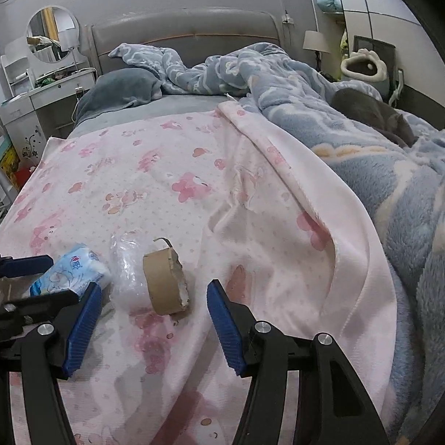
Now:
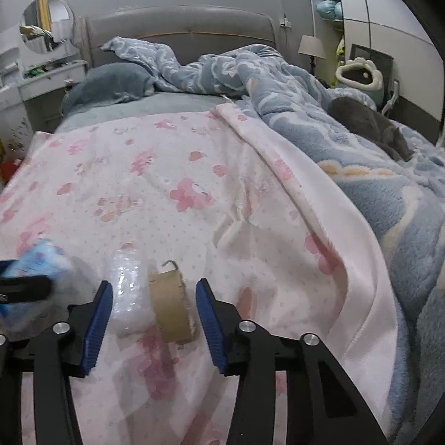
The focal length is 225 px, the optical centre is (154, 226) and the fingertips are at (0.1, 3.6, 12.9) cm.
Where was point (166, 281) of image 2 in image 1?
[158, 256]
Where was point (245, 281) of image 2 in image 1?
[237, 259]
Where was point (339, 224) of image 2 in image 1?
[330, 201]
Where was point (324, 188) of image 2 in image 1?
[315, 169]
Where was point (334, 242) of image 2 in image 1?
[321, 216]
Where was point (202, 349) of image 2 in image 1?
[194, 322]
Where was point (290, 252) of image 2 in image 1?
[284, 232]
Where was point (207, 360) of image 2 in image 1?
[197, 332]
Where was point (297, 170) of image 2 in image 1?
[289, 155]
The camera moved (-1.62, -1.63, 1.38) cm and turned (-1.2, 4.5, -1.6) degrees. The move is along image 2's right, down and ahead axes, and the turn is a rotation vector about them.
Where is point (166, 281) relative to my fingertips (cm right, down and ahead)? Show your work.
Same point in image 1: (158, 256)
Lens distortion: small
Corrected for the turn = (158, 256) rotated by (1.2, -4.5, 1.6) degrees = (140, 251)
Shift in y = 251 − 281 = -30 px
Pixels from centre = 251 − 226 = 25 px
Depth = (focal length × move down − pixels from centre × move ahead) / shift = (225 × (-1.63) − 25 × 1.38) / (-30) = (-366.75 − 34.5) / (-30) = -401.25 / (-30) = 13.4 cm
Right of the camera = (x − centre x) × depth / focal length = (166 − 154) × 13.4 / 225 = 0.7 cm
Down from the camera = (y − centre y) × depth / focal length = (281 − 226) × 13.4 / 225 = 3.3 cm
Offset = (right, down, depth) − fingertips = (0.7, 3.3, 13.4) − (0.1, 3.6, 12.9) = (0.6, -0.3, 0.5) cm
Between the fingers? maybe
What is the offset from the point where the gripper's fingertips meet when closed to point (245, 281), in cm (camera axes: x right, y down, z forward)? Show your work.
Same point in image 1: (237, 259)
Lens distortion: small
Corrected for the turn = (237, 259) rotated by (1.2, -4.5, 1.6) degrees = (216, 255)
Shift in x = 216 − 245 = -29 px
Pixels from centre = 216 − 154 = 62 px
Depth = (focal length × move right − pixels from centre × move ahead) / shift = (225 × (-1.62) − 62 × 1.38) / (-29) = (-364.5 − 85.56) / (-29) = -450.06 / (-29) = 15.5 cm
Right of the camera ≈ 6.8 cm
Down from the camera ≈ 4.1 cm
Offset = (right, down, depth) − fingertips = (6.8, 4.1, 15.5) − (0.1, 3.6, 12.9) = (6.7, 0.5, 2.6) cm
Between the fingers? no
